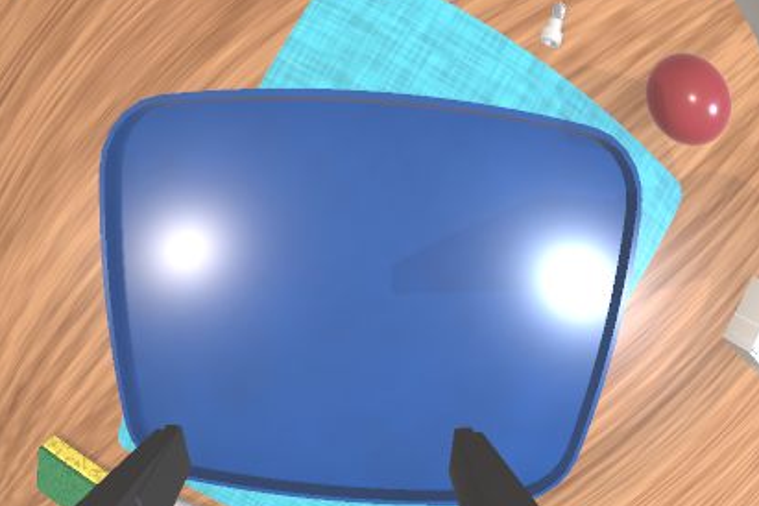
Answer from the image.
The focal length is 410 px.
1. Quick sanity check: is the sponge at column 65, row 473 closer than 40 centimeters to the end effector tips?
Yes.
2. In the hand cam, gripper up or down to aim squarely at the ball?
Up.
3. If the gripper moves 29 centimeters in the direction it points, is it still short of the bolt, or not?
No.
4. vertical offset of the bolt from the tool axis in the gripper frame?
Up 17.3 centimeters.
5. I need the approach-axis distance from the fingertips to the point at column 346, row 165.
12.7 centimeters.
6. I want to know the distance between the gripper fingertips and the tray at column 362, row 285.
12.9 centimeters.
